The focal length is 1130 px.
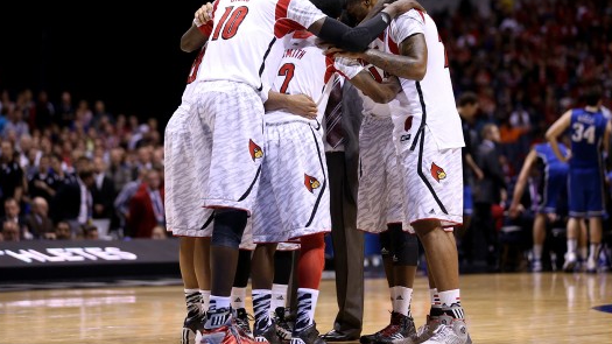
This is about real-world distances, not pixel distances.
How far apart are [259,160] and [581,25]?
71.2 ft

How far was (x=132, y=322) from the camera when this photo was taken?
765cm

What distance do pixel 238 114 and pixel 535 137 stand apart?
1494cm

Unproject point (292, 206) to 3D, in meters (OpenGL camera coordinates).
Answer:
(-0.07, -0.18, -5.71)

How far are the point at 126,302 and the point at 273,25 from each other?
4.34m

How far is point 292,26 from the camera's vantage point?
5806 mm

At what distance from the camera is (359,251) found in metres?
6.84

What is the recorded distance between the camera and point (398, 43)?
20.0 feet

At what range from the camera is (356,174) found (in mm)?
6888

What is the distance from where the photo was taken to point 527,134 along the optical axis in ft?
66.9

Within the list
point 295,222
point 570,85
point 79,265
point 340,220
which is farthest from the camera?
point 570,85

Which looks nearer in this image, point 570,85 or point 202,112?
point 202,112

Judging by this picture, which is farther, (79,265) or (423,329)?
(79,265)

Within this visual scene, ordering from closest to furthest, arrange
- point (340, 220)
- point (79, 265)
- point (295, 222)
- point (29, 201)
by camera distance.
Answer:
point (295, 222) → point (340, 220) → point (79, 265) → point (29, 201)

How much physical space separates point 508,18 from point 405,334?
21.9 m

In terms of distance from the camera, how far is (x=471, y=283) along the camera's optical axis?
11875 millimetres

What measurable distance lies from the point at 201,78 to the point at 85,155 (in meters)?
10.8

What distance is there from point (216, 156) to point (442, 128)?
1247mm

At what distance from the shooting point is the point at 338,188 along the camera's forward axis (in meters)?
6.85

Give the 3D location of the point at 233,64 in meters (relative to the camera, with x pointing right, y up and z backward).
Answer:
(-0.37, 0.54, -5.73)

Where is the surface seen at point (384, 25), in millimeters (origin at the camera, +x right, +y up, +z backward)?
(396, 744, -5737)

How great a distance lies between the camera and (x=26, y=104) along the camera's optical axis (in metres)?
18.7
